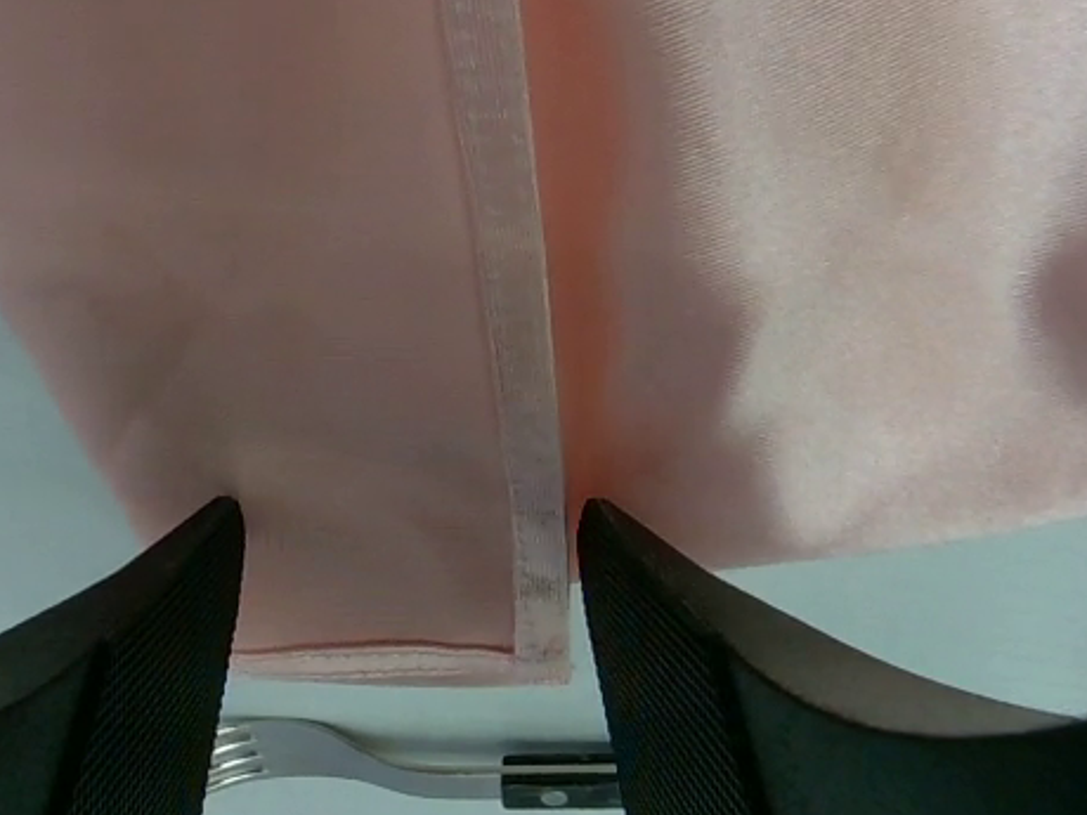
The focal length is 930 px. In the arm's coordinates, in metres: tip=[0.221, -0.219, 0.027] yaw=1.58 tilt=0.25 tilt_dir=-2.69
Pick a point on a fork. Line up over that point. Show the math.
Fork: at (251, 750)
Where the gripper would land: (413, 493)
Error right in the image ~ -0.040 m
Error up in the image ~ -0.098 m
Image right, in the arm's axes = (cos(yaw), sin(yaw)) = (cos(1.58), sin(1.58)) = (-0.009, 1.000)
Image up, in the arm's axes = (-sin(yaw), cos(yaw)) = (-1.000, -0.009)
Move = error right * image right + error up * image up = -0.040 * (-0.009, 1.000) + (-0.098) * (-1.000, -0.009) = (0.098, -0.039) m
Goal = tip + move = (0.221, -0.219) + (0.098, -0.039) = (0.319, -0.258) m
Length of the move = sqrt(0.098**2 + (-0.039)**2) = 0.105 m
Lined up before the move (within 0.02 m)? 0.105 >= 0.02, so no
